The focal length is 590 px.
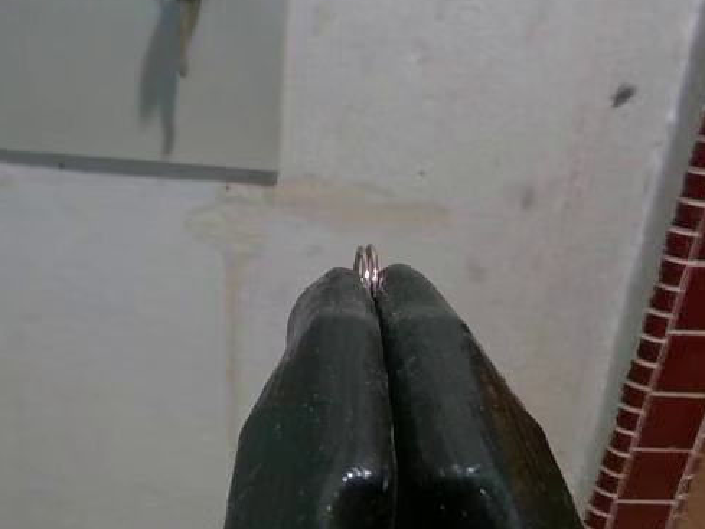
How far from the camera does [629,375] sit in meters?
0.444

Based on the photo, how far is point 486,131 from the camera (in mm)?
395

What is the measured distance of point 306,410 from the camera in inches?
2.42

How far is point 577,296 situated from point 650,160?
0.346ft

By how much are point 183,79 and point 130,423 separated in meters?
0.293

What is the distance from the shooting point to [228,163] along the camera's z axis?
1.321 ft

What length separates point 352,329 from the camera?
7.2 centimetres

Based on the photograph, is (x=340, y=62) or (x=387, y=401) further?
(x=340, y=62)

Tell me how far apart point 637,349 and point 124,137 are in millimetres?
398

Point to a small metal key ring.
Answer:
[365,263]

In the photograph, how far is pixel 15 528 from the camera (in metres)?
0.543

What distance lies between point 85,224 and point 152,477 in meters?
0.238

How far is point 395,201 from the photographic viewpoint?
41.3cm

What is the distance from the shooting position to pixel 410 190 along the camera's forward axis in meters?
0.410

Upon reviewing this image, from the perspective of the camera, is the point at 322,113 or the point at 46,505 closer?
the point at 322,113

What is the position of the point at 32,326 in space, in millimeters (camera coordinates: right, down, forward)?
(-261, 51, 461)

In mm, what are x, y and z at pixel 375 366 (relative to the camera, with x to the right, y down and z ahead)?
(3, 12, 68)

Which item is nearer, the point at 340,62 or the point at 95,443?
the point at 340,62
